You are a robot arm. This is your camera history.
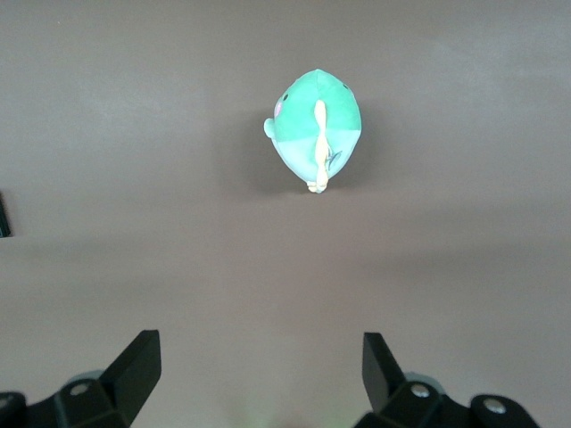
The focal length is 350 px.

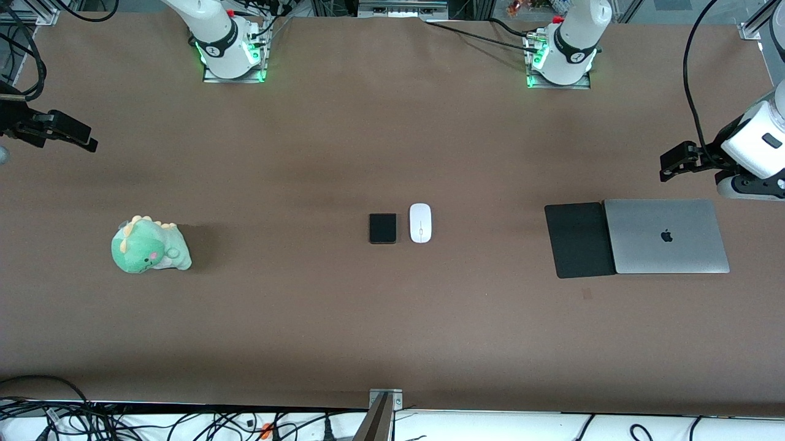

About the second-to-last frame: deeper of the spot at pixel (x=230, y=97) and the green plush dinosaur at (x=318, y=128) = spot at pixel (x=230, y=97)
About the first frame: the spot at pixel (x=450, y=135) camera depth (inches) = 21.5
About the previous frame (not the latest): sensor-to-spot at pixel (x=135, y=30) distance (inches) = 20.8
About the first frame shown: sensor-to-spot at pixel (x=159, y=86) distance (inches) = 21.4
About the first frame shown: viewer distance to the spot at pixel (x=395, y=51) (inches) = 20.6
